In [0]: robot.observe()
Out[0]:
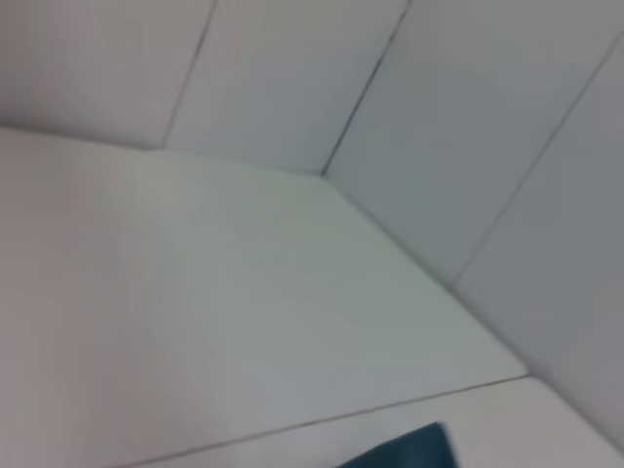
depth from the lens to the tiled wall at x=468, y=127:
104 centimeters
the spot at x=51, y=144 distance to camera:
87 centimeters
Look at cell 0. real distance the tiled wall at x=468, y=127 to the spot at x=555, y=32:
20 centimeters
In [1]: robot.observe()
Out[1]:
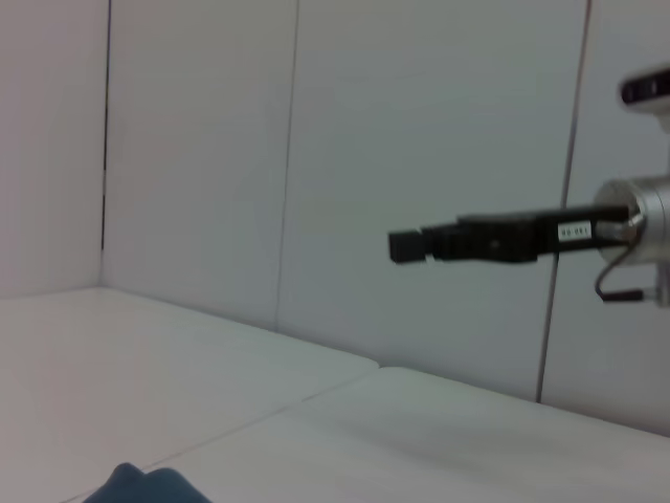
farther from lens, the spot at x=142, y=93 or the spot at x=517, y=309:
the spot at x=142, y=93
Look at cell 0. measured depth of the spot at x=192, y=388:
57 centimeters
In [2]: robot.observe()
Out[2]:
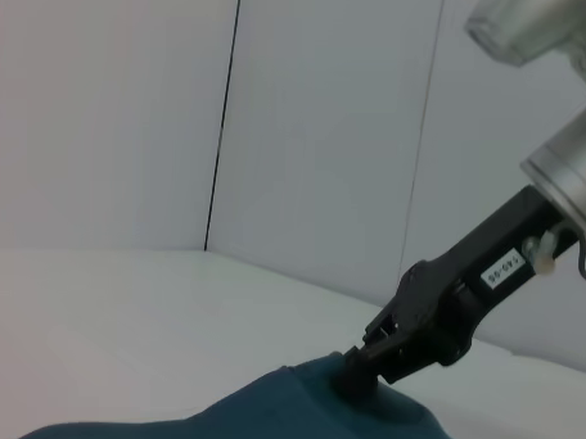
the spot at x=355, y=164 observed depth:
110 centimeters
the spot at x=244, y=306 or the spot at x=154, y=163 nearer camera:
the spot at x=244, y=306
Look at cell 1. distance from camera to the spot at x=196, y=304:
105 centimeters
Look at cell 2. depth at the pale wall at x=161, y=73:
120 centimeters
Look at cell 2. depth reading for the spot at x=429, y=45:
102 centimeters
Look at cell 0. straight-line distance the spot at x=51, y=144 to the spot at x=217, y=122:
29 centimeters
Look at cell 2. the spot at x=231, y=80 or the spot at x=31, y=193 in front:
the spot at x=31, y=193
